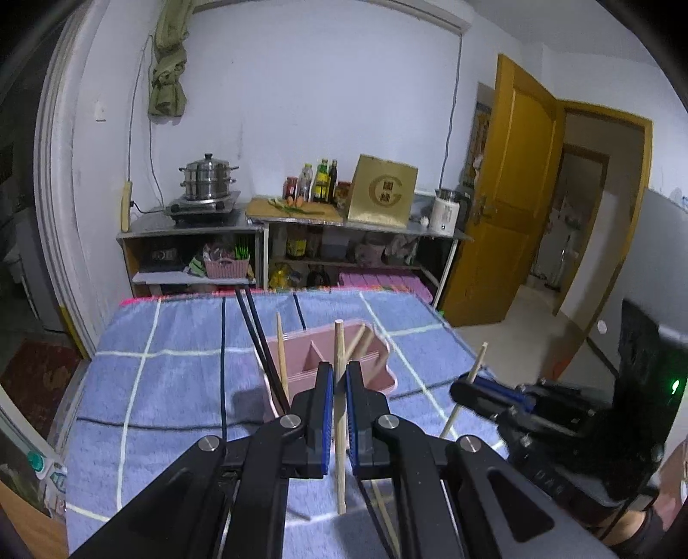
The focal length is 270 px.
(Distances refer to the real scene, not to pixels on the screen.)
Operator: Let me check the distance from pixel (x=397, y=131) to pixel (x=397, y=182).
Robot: 57.1 cm
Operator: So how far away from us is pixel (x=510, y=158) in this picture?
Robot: 117.9 cm
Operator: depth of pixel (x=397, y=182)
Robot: 110.2 cm
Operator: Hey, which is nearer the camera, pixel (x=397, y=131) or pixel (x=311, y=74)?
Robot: pixel (x=311, y=74)
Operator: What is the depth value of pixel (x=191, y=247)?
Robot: 117.4 cm
